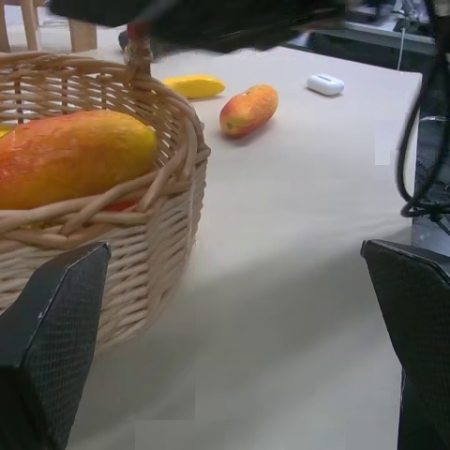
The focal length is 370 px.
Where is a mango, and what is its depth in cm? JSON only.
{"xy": [249, 108], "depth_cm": 41.0}
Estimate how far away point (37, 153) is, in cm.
18.4
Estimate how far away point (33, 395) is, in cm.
5.8
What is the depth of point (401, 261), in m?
0.083
